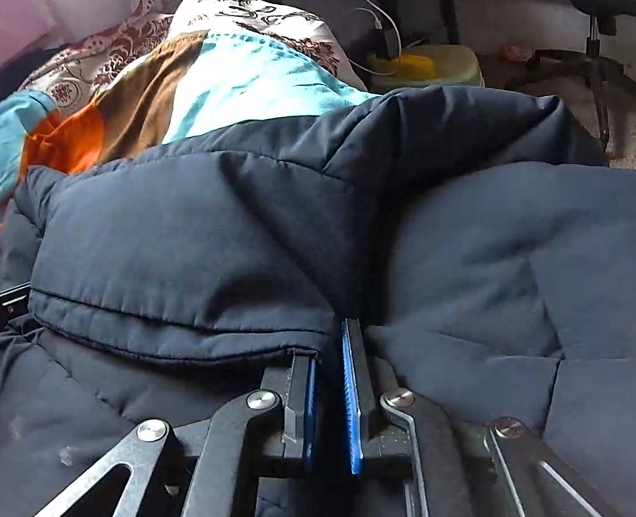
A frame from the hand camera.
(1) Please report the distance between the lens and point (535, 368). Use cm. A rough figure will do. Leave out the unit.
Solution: 9
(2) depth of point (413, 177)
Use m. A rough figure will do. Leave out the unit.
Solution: 0.15
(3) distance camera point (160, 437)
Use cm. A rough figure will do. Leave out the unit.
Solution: 7
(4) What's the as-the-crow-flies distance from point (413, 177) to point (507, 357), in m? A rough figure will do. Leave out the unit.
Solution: 0.09
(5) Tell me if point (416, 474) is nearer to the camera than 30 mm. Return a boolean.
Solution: false
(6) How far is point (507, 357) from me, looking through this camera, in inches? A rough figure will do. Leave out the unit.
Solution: 4
